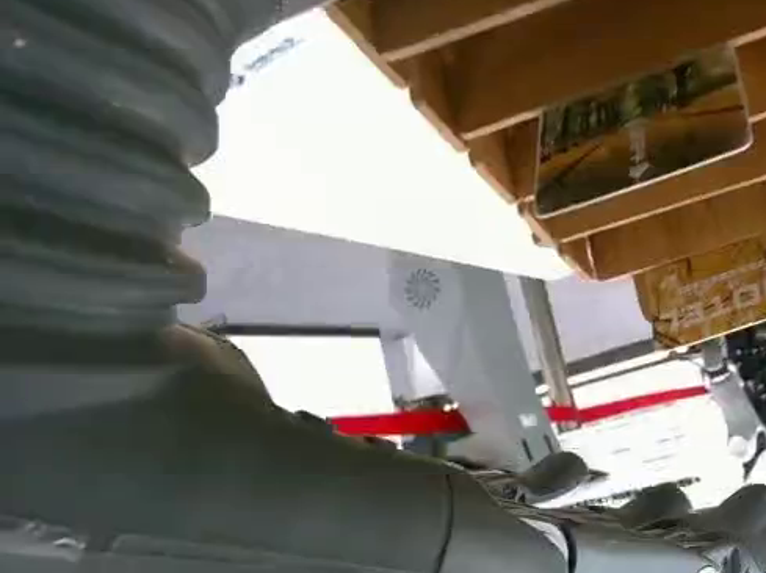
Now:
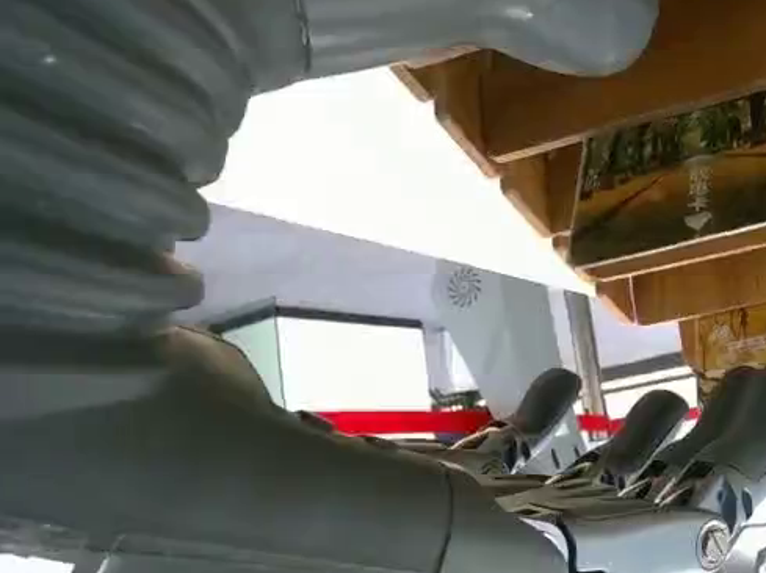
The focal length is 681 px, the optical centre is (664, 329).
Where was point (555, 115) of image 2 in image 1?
[513, 95]
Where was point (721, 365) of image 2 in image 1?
[672, 308]
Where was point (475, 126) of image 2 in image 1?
[445, 110]
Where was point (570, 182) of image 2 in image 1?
[531, 152]
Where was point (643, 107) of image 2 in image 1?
[586, 83]
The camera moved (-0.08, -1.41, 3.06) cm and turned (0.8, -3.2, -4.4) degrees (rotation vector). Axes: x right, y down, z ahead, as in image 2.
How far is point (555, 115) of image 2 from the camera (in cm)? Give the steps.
Match in image 1: (513, 95)
Lens distortion: small
Without the rotation = (513, 95) rotated by (-0.8, 3.2, 4.4) degrees = (571, 99)
Disparity in x = 571 - 555 = 16 px
Pixels from centre = 571 - 664 = -93 px
Depth = (focal length * move right - pixels from centre * move ahead) / disparity = (681 * (-0.08) - (-93) * 3.06) / 16 = (-54.48 - (-284.58)) / 16 = 230.1 / 16 = 14.4 cm
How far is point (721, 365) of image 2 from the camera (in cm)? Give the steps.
Match in image 1: (672, 308)
Lens distortion: small
Without the rotation = (672, 308) rotated by (-0.8, 3.2, 4.4) degrees = (711, 320)
Disparity in y = 320 - 365 = -45 px
Pixels from centre = 320 - 329 = -9 px
Depth = (focal length * move down - pixels from centre * move ahead) / disparity = (681 * (-1.41) - (-9) * 3.06) / (-45) = (-960.21 - (-27.54)) / (-45) = -932.67 / (-45) = 20.7 cm
